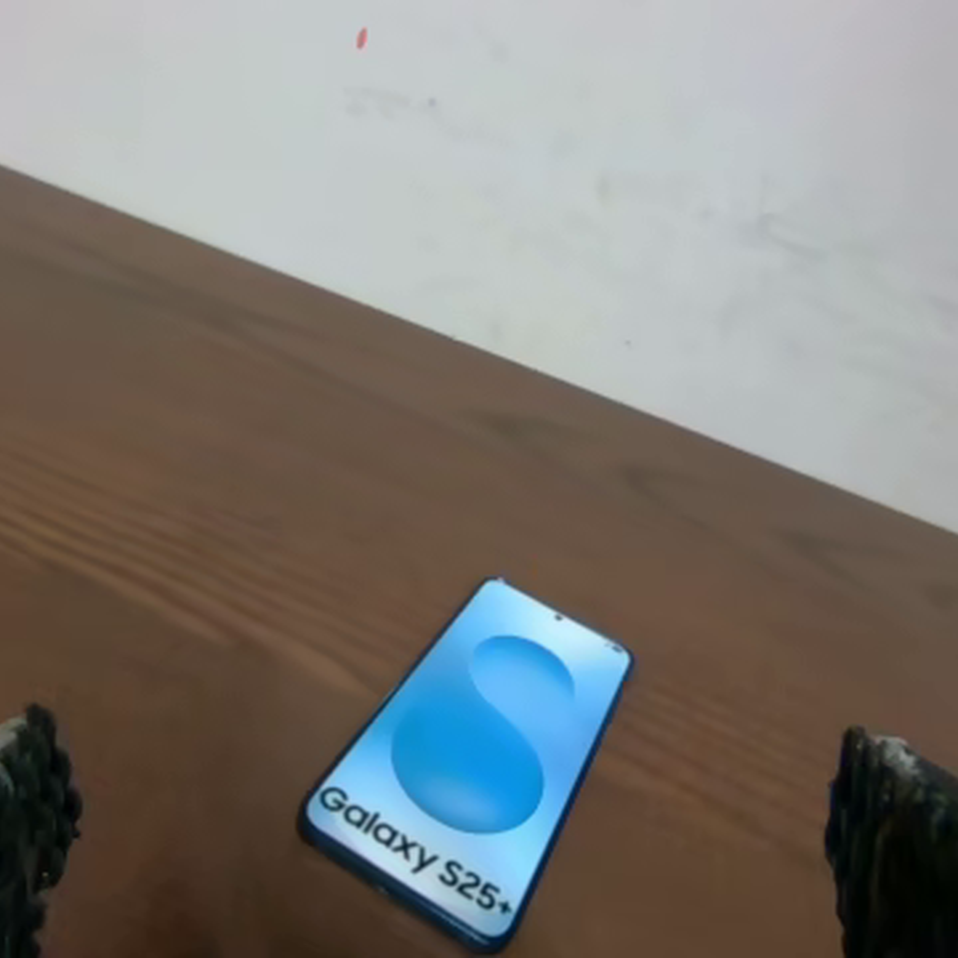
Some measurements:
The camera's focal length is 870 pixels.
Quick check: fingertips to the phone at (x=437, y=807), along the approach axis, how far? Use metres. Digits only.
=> 0.135
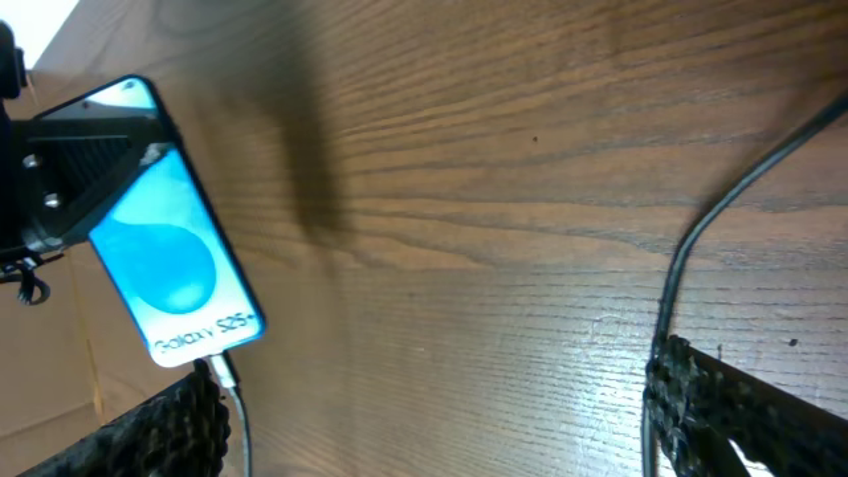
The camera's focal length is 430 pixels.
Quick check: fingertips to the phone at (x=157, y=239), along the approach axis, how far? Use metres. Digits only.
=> 0.141
